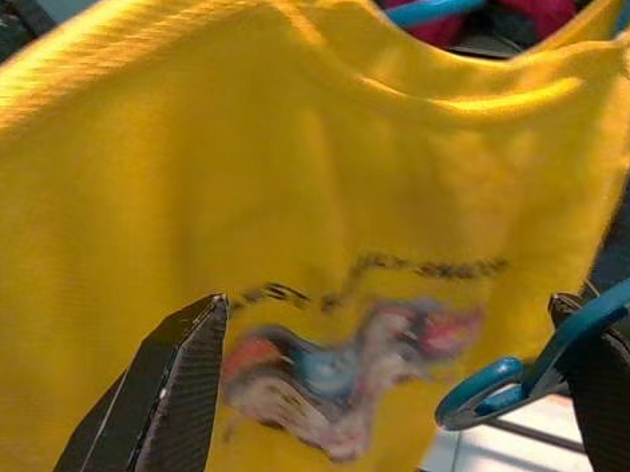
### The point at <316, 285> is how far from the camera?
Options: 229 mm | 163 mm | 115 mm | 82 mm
229 mm

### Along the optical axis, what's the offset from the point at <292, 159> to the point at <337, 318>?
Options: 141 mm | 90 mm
90 mm

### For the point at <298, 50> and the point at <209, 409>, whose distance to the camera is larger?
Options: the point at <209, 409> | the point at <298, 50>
the point at <298, 50>

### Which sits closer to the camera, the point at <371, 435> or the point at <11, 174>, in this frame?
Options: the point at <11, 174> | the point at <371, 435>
the point at <11, 174>

